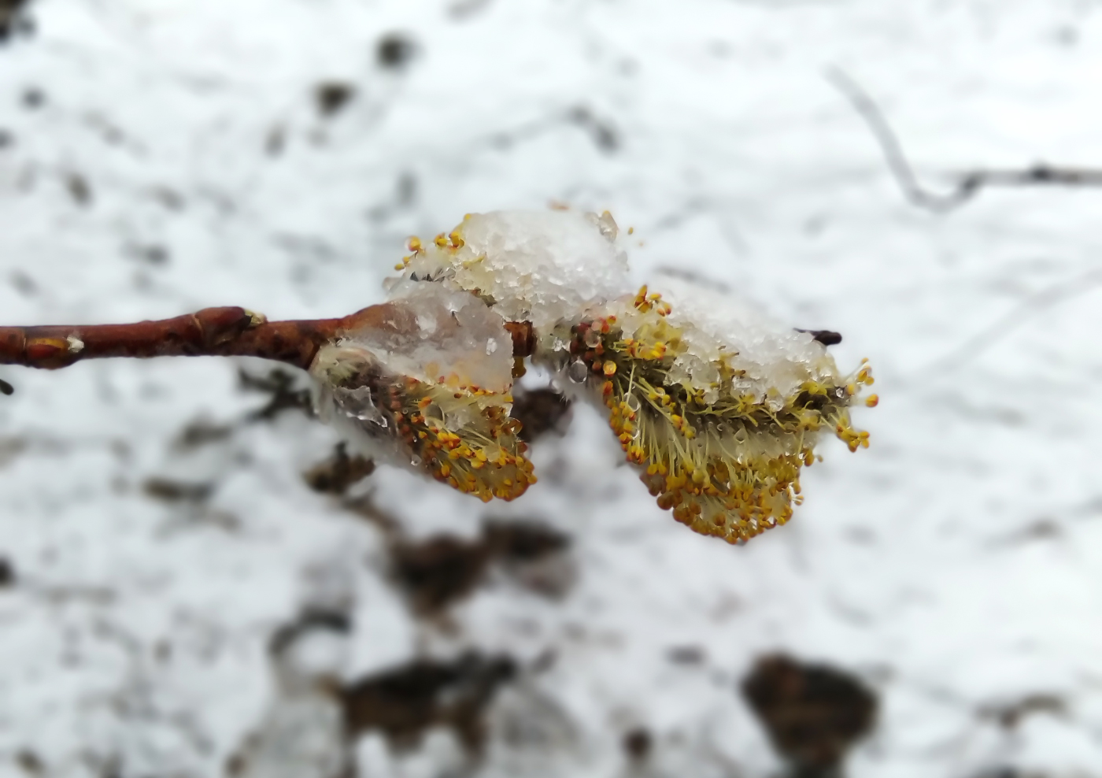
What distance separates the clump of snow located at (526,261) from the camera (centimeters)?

9.2cm

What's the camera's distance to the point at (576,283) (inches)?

3.6in

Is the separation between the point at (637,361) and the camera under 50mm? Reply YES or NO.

NO

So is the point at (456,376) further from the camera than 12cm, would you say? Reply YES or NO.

NO

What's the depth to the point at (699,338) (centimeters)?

9.1cm

